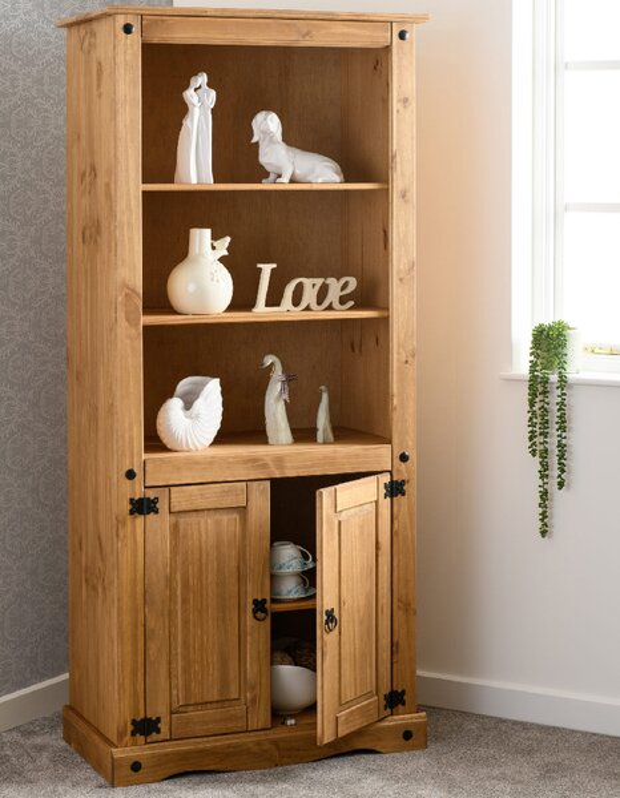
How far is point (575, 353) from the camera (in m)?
3.334
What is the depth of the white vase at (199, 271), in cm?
302.5
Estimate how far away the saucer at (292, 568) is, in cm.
317.4
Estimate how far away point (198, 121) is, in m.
3.010
